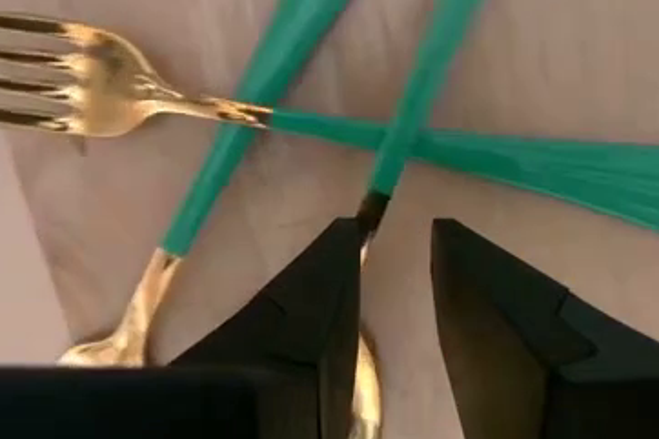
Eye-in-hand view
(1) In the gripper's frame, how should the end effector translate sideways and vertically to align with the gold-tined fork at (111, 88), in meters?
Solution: 0.058m to the left and 0.025m up
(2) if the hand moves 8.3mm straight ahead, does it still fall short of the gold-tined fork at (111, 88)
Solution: yes
